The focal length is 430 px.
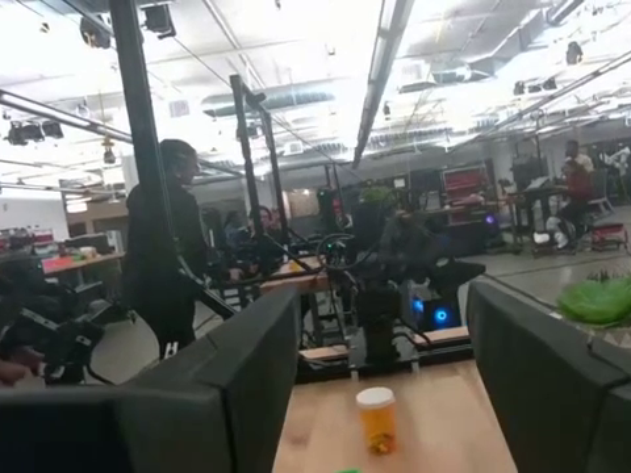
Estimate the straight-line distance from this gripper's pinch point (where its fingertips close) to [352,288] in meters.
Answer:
0.636

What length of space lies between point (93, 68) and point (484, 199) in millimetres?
4188

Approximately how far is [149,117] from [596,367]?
2.712 ft

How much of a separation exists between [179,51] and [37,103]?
1.441m

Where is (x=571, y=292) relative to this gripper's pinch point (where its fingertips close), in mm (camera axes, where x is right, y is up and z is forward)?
(295, -50, 391)

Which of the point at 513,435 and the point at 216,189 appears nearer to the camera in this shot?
the point at 513,435

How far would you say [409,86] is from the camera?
198.89 inches

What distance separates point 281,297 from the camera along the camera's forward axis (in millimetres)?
98

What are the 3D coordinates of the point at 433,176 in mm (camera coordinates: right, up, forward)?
(1420, 719, 5048)

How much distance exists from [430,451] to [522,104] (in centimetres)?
529.2

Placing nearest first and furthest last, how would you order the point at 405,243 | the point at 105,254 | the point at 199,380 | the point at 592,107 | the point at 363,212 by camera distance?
the point at 199,380 < the point at 405,243 < the point at 363,212 < the point at 105,254 < the point at 592,107

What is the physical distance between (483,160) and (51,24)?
431.1cm

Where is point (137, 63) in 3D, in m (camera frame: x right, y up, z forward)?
(-0.309, 0.302, 0.771)

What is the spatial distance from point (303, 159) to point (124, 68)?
433.9 centimetres

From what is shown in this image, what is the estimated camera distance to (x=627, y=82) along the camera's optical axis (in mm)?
4490

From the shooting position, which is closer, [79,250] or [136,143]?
[136,143]

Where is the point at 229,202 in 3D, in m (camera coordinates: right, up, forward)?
(-0.939, 0.370, 4.827)

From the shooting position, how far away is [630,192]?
14.618 ft

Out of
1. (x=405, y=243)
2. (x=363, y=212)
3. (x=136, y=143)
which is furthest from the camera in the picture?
(x=136, y=143)

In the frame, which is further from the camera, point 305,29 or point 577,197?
point 577,197

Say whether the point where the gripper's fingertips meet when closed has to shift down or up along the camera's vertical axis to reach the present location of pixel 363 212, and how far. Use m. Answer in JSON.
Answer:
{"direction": "up", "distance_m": 0.059}

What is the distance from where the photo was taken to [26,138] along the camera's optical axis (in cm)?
445.6

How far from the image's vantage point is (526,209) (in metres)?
4.845

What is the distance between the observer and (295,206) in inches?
193.11

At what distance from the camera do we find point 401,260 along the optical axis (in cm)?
61.1

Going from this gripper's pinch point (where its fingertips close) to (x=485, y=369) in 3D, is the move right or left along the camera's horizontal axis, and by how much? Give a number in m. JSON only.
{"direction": "right", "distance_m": 0.019}

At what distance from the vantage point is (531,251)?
4.818 m
